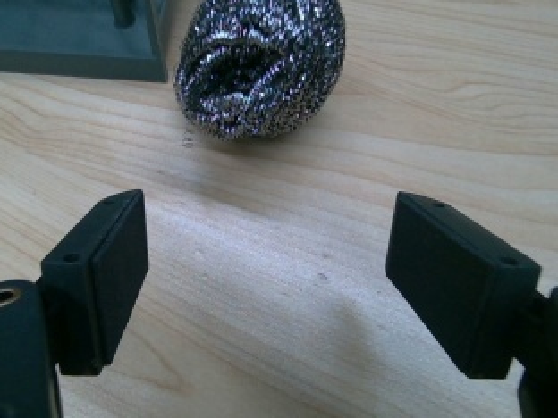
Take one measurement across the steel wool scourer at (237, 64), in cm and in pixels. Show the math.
Real size ≈ 5.2 cm
Edges: (177, 64), (342, 64)
Size in pixels = 342 − 177 = 165 px
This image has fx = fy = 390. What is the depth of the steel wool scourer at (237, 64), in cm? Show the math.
Distance from the camera = focal length × real size ÷ size in pixels = 390 × 5.2 ÷ 165 = 12.3 cm
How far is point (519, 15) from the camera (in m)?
0.193
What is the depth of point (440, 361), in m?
0.114
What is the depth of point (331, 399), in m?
0.110
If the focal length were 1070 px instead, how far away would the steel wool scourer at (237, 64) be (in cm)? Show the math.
Distance from the camera = focal length × real size ÷ size in pixels = 1070 × 5.2 ÷ 165 = 33.7 cm
